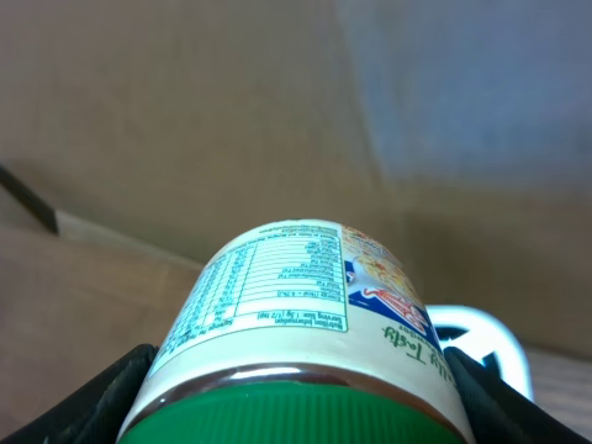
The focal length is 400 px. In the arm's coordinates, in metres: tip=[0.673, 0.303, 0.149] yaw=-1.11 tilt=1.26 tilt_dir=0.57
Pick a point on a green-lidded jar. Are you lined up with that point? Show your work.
Green-lidded jar: pixel (299, 363)
Spot straight below the gripper: (301, 367)
Offset right in the picture ≈ 0.010 m
Offset up in the picture ≈ -0.014 m
Picture right, in the arm's axes = (cos(yaw), sin(yaw)) = (cos(-1.11), sin(-1.11)) = (0.445, -0.896)
Picture up, in the arm's axes = (-sin(yaw), cos(yaw)) = (0.896, 0.445)
Move = offset right * picture right + offset up * picture up = 0.010 * (0.445, -0.896) + (-0.014) * (0.896, 0.445) = (-0.008, -0.015) m
New position = tip + move = (0.673, 0.303) + (-0.008, -0.015) = (0.665, 0.288) m
Length of the move = sqrt((-0.008)^2 + (-0.015)^2) = 0.017 m
Lined up (within 0.02 m)? 0.017 < 0.02, so yes
